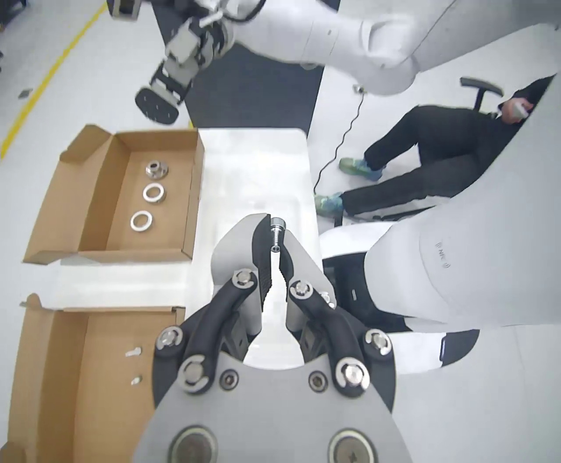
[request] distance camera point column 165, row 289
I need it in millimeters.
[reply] 441
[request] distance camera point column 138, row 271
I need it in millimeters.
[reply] 452
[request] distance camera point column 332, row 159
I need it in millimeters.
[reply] 1458
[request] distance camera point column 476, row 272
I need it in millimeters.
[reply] 253
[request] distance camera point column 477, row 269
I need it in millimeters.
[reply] 251
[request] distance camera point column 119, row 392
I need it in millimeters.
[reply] 366
